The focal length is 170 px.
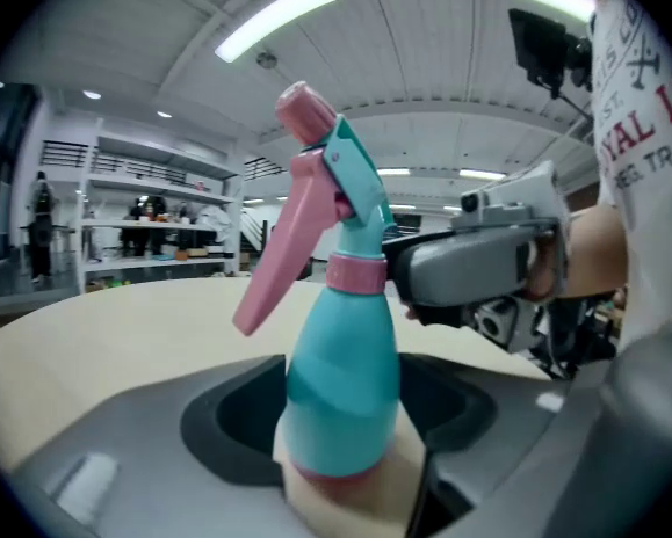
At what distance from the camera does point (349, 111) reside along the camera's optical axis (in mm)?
1914

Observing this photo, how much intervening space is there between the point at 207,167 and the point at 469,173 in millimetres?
4059

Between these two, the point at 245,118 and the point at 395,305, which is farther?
the point at 245,118

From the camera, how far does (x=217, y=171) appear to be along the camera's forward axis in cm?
198.3

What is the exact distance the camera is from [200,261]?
1879 mm

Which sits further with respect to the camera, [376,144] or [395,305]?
[376,144]

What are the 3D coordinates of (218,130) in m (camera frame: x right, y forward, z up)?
(-1.899, 2.077, 2.236)

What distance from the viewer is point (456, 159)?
102.13 inches

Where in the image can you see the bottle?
(341, 379)

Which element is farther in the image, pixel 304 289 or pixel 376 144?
pixel 376 144

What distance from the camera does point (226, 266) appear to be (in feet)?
8.216

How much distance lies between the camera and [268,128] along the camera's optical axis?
2.428 meters

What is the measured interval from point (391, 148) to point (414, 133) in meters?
0.622

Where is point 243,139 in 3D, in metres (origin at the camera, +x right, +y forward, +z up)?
(-1.608, 2.414, 2.231)

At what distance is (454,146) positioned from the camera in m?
2.243

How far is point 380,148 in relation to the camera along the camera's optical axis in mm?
2873

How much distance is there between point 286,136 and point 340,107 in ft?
3.413

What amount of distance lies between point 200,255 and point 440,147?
4.071 metres
